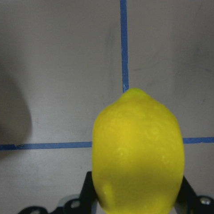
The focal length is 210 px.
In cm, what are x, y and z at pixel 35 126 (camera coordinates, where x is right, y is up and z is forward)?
(-11.7, -3.2, 35.0)

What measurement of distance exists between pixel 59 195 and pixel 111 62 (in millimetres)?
246

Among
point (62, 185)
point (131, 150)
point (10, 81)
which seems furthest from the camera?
point (62, 185)

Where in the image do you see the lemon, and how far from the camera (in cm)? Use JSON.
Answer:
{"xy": [139, 154], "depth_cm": 11.7}

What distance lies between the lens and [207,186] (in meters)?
0.349

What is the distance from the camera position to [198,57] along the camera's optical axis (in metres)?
0.317

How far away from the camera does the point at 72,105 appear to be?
1.117 ft

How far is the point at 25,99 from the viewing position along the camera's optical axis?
0.343 meters

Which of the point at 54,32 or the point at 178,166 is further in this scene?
the point at 54,32

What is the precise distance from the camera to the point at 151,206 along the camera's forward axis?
12.0 cm

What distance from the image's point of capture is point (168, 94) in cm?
32.8

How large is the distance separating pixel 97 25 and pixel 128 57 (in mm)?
68

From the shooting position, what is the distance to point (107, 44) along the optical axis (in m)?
0.322

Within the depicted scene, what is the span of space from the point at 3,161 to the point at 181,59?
34.1 centimetres

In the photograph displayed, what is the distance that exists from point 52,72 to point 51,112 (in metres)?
0.066

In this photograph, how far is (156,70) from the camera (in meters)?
0.323

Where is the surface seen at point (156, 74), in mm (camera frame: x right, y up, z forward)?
(78, 51, 325)
